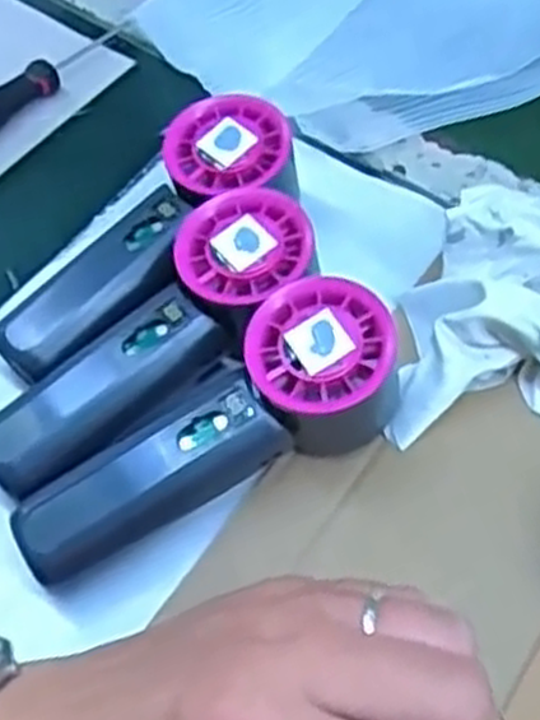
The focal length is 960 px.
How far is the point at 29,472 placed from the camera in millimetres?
378

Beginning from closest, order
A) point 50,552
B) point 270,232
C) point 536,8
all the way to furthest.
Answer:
1. point 50,552
2. point 270,232
3. point 536,8

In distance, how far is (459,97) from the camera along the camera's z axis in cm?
50.3

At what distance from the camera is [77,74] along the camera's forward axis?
0.524m

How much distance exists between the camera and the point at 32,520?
36.8cm

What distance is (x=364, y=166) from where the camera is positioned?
1.605 ft

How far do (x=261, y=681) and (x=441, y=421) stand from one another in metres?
0.188

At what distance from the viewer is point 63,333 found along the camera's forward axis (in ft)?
1.346

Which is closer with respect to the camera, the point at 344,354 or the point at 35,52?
the point at 344,354

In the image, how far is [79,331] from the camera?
1.343ft

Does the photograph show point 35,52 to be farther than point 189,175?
Yes

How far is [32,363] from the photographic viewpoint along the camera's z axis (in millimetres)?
405

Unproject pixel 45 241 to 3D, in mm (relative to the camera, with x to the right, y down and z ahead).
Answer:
(-108, -58, 473)

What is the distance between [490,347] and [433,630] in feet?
0.545

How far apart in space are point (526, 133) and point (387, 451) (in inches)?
8.41

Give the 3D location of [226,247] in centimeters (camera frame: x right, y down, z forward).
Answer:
(-1.8, -4.6, 39.6)

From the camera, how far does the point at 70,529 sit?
1.192ft

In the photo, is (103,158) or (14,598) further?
(103,158)

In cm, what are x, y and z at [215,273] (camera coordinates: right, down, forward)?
(-2.2, -3.6, 39.5)

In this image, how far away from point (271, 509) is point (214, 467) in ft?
0.113

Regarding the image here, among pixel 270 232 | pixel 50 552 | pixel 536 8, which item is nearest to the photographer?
pixel 50 552

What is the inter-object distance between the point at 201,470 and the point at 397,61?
263 millimetres

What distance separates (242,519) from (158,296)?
96 millimetres
